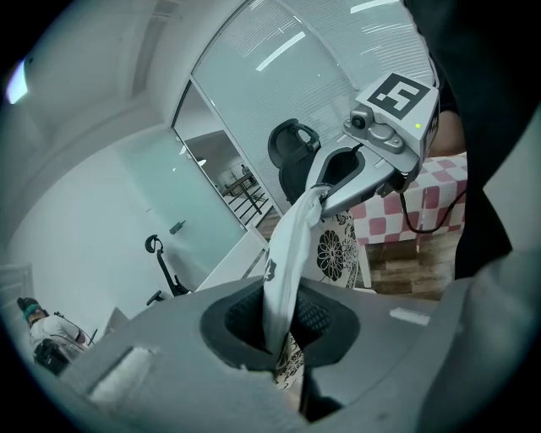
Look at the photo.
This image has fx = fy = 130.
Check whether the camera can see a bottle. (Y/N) N.
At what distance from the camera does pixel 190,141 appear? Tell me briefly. Depth: 1.93 metres.
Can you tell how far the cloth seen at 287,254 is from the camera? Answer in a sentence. The cloth seen at 287,254 sits about 0.07 metres away.
